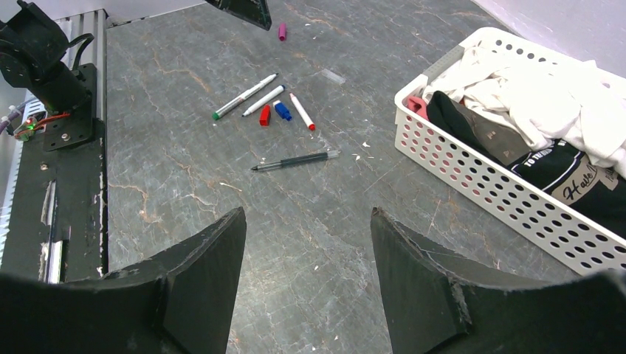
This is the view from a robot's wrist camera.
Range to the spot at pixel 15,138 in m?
0.479 m.
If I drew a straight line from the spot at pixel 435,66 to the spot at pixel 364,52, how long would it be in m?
0.185 m.
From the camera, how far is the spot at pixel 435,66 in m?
0.397 m.
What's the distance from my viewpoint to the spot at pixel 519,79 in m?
0.351 m.
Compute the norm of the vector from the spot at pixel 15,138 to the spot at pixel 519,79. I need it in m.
0.693 m.
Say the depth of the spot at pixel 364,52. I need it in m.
0.553 m.
